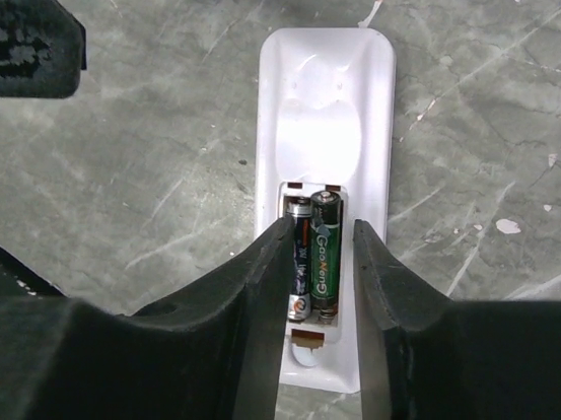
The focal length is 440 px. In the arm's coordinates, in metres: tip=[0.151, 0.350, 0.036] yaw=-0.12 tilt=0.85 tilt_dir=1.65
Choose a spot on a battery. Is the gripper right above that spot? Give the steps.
Battery: pixel (326, 221)
Spot straight below the gripper: (321, 229)
Gap right in the picture ≈ 0.002 m
Gap up in the picture ≈ 0.003 m
Picture right, in the arm's axes = (cos(yaw), sin(yaw)) = (cos(-0.12), sin(-0.12)) = (0.993, -0.120)
Picture up, in the arm's axes = (-sin(yaw), cos(yaw)) = (0.120, 0.993)
Move = gap right × picture right + gap up × picture up = 0.002 × (0.993, -0.120) + 0.003 × (0.120, 0.993) = (0.002, 0.003) m
Target = tip + move = (0.151, 0.350) + (0.002, 0.003) = (0.153, 0.353) m
Distance to move = √(0.002² + 0.003²) = 0.004 m
Lined up (within 0.02 m)? 0.004 < 0.02, so yes
